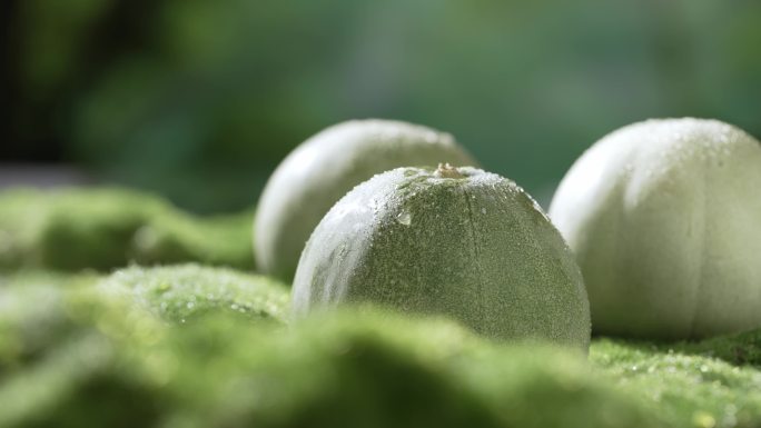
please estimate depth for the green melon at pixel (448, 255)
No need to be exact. The green melon at pixel (448, 255) sits 60 cm from the camera.
